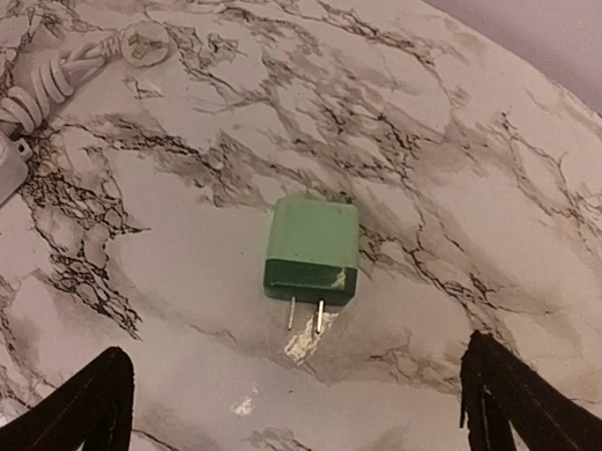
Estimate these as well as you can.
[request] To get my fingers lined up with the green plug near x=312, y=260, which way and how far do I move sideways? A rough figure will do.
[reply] To line the gripper up with the green plug near x=312, y=260, it needs to move 0.01 m right.
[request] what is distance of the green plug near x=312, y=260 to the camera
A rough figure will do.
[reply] The green plug near x=312, y=260 sits 0.17 m from the camera.
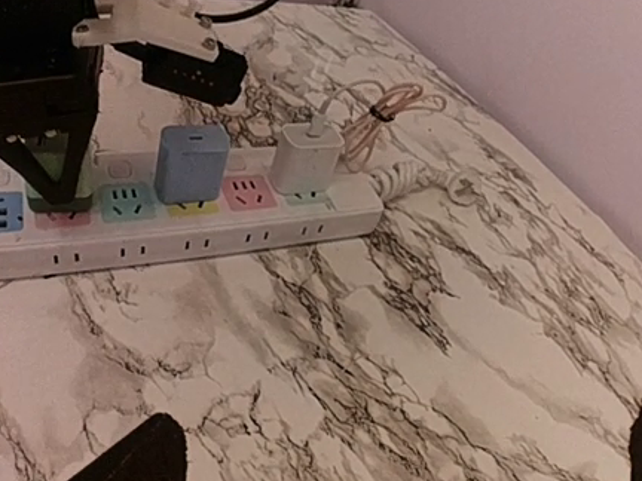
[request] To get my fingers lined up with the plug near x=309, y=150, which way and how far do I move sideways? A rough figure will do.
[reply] To line the gripper up with the plug near x=309, y=150, it needs to move 0.06 m left.
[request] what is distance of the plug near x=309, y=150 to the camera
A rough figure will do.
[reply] The plug near x=309, y=150 sits 0.34 m from the camera.
